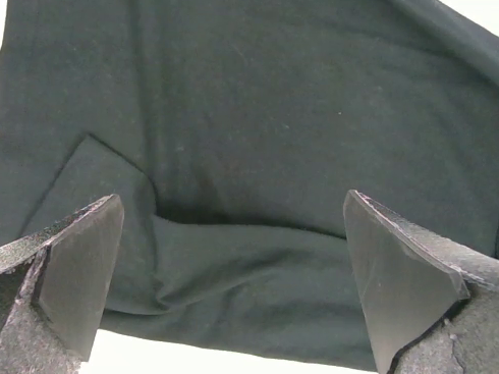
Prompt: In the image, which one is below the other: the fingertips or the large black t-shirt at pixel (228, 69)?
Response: The fingertips.

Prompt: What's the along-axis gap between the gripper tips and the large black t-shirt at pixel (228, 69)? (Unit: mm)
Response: 169 mm.

